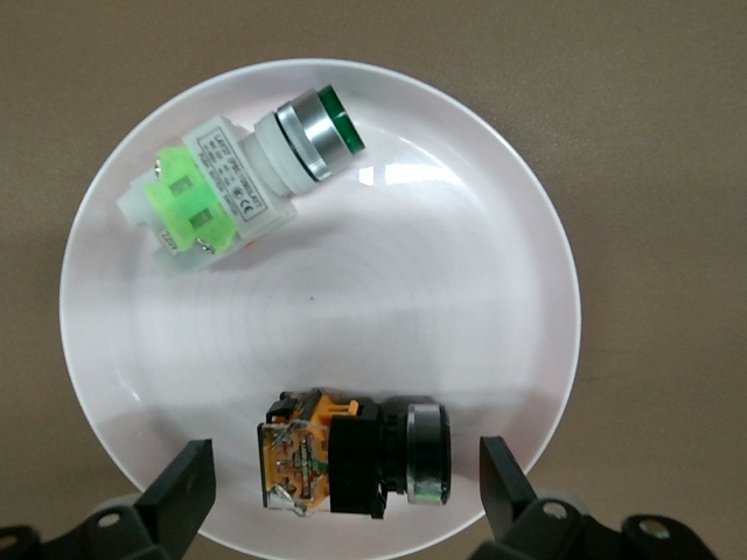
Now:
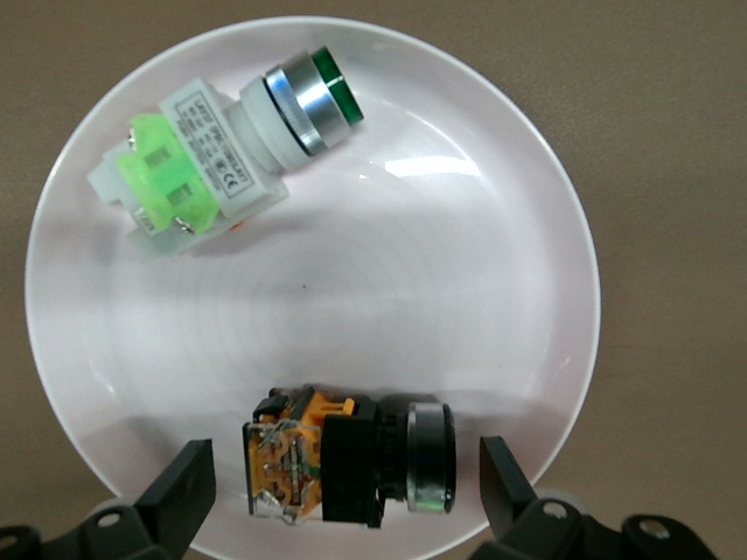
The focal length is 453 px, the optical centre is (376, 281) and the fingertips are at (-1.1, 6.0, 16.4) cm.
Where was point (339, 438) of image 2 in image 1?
[345, 436]
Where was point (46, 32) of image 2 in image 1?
[77, 70]
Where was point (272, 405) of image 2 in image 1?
[283, 407]
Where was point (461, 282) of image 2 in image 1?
[455, 293]
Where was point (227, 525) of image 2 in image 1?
[243, 518]
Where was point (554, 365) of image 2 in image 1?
[542, 368]
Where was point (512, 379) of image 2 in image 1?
[504, 380]
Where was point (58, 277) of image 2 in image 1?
[88, 292]
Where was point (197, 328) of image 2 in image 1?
[214, 337]
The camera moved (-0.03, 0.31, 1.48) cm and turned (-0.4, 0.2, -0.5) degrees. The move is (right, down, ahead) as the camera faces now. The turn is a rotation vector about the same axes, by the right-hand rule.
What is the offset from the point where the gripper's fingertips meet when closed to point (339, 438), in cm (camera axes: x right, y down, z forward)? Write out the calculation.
In image 1: (345, 436)
Lens distortion: small
Corrected for the turn = (345, 436) rotated by (0.4, -0.2, 0.5) degrees = (342, 432)
Parallax in y = 432 - 438 = -6 px, too small to triangulate
Depth by eye: about 14.3 cm
Right of the camera = (x - centre x) * depth / focal length = (339 - 376) * 14.3 / 453 = -1.2 cm
Down from the camera = (y - centre y) * depth / focal length = (438 - 281) * 14.3 / 453 = 5.0 cm
Offset = (right, down, depth) - fingertips = (-1.2, 5.0, 14.3) - (-1.1, 6.0, 16.4) = (-0.1, -1.0, -2.1) cm
Would closing now pinch that exact spot? maybe
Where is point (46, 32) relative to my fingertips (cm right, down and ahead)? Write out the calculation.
In image 1: (77, 70)
Lens distortion: small
Corrected for the turn = (77, 70) rotated by (0.4, -0.2, 0.5) degrees = (76, 63)
Parallax in y = 63 - 32 = 31 px
Pixels from centre = 63 - 281 = -218 px
Depth = (focal length * move down - pixels from centre * move ahead) / parallax = (453 * 0.31 - (-218) * 1.48) / 31 = (140.43 - (-322.64)) / 31 = 463.07 / 31 = 14.9 cm
Right of the camera: about -11.0 cm
Down from the camera: about -8.3 cm
Offset = (right, down, depth) - fingertips = (-11.0, -8.3, 14.9) - (-1.1, 6.0, 16.4) = (-9.9, -14.3, -1.5) cm
Would closing now pinch that exact spot? no
